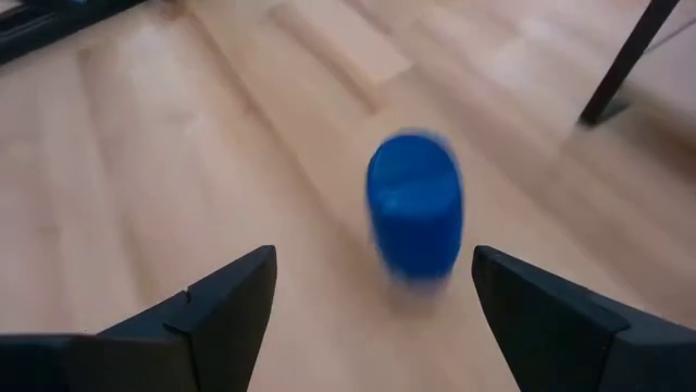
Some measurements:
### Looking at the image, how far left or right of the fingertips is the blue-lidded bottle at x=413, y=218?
Probably 1.6 cm right.

